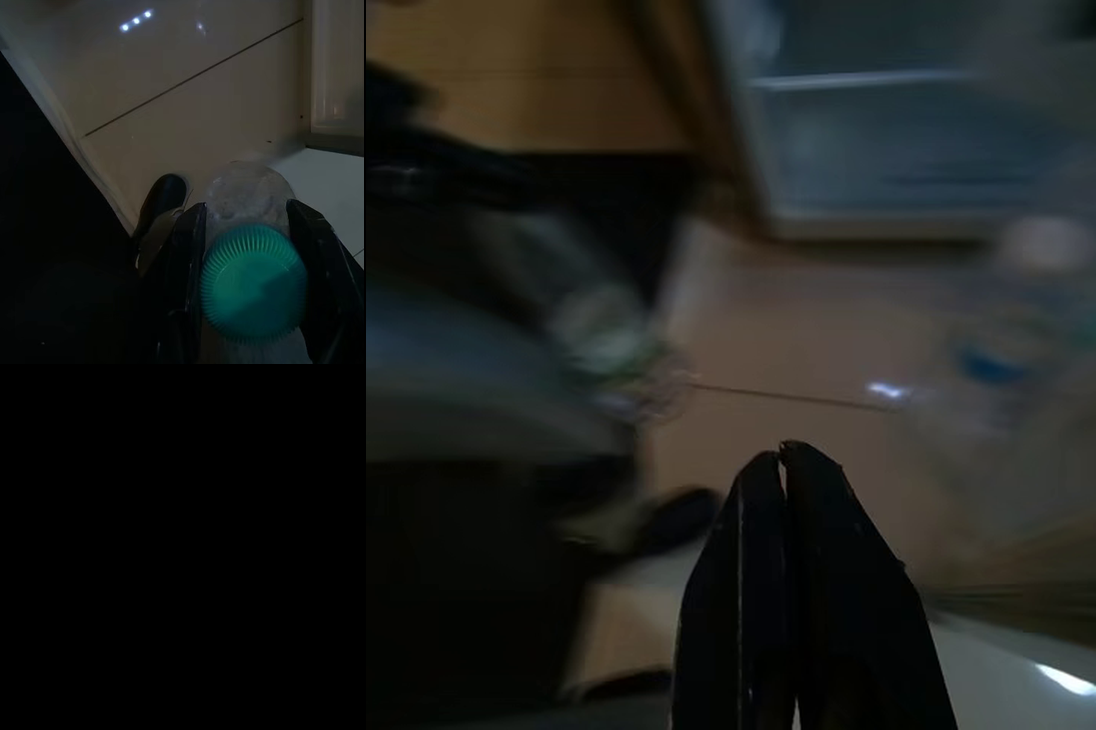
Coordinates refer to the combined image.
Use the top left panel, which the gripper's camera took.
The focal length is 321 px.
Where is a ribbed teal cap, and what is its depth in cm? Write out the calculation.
Location: (253, 288)
Opposite edges: (253, 223), (253, 341)
Apparent size = 341 − 223 = 118 px
True size ≈ 2.9 cm
Depth = focal length × true size / apparent size = 321 × 2.9 / 118 = 7.9 cm
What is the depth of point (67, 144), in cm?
61.9
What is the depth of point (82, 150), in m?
0.623
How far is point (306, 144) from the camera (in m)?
0.711
